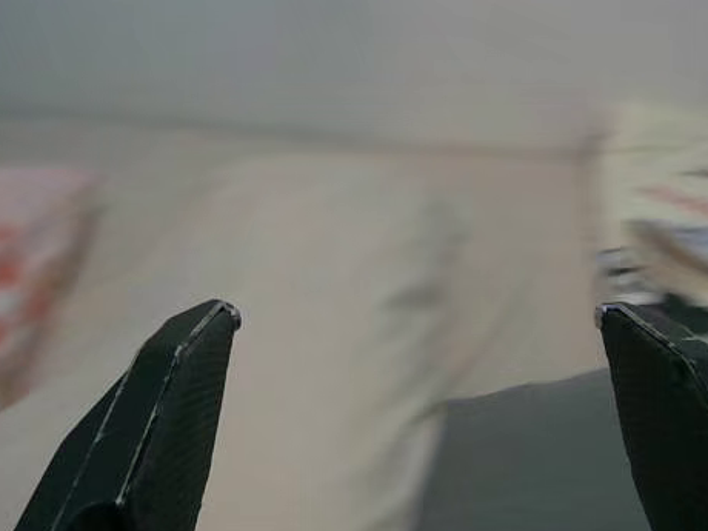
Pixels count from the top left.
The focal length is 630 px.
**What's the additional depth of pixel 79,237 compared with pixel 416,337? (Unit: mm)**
The gap is 267 millimetres.

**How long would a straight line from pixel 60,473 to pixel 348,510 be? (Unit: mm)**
Roughly 368 millimetres in a straight line.

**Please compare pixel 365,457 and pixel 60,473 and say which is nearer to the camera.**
Pixel 60,473 is closer.

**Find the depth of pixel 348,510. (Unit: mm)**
About 414 millimetres.

